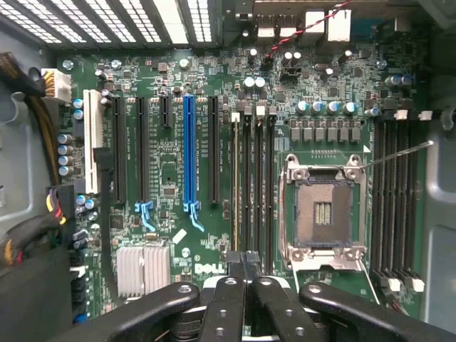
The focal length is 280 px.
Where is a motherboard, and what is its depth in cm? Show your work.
Pixel: (239, 147)
Edge pixels: (60, 173), (424, 173)
Span in pixels = 424 − 60 = 364 px
True span ≈ 31.7 cm
Depth = focal length × true span ÷ span in pixels = 280 × 31.7 ÷ 364 = 24.4 cm
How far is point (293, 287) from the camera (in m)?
0.252
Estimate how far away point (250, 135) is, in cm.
23.9
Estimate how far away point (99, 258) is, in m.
0.252
